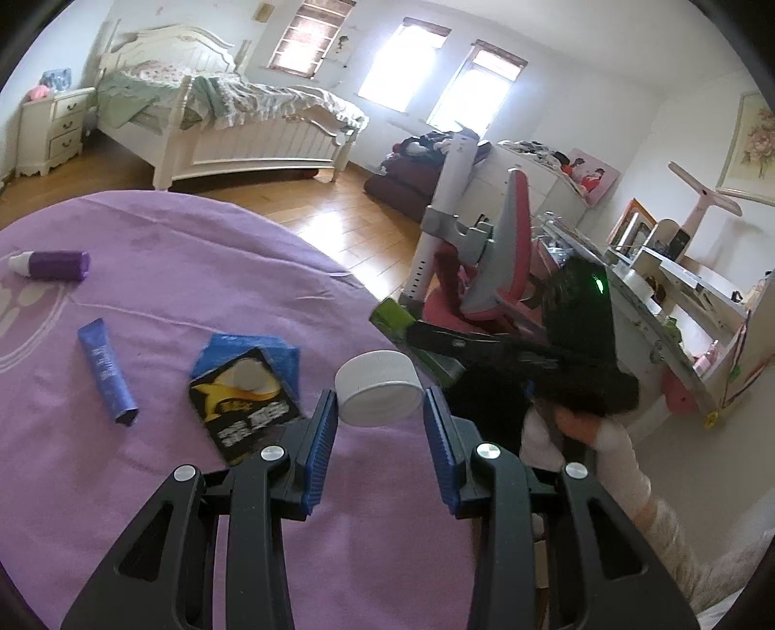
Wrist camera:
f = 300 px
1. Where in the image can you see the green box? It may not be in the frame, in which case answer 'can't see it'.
column 395, row 315
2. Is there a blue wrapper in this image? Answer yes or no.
Yes
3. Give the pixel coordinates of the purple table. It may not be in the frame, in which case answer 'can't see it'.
column 170, row 272
